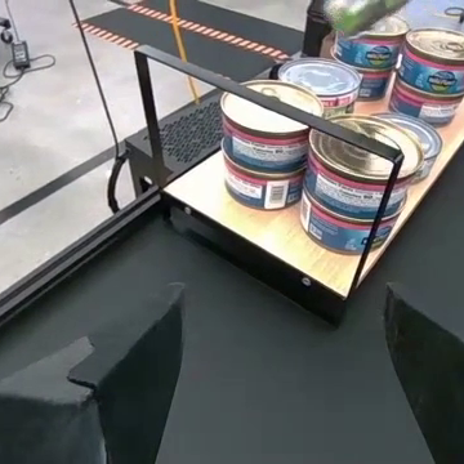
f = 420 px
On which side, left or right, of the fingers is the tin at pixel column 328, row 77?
Right.

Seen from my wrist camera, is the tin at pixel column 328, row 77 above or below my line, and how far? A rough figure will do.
62 mm up.

